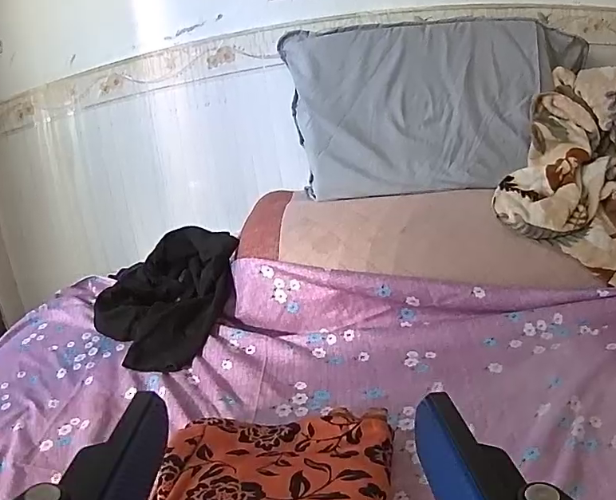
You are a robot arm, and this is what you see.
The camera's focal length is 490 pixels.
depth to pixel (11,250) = 133.2 centimetres
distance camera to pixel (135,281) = 99.1 centimetres
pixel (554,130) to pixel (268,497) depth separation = 42.5 centimetres
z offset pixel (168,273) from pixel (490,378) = 35.8 centimetres
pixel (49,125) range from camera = 118.9 centimetres
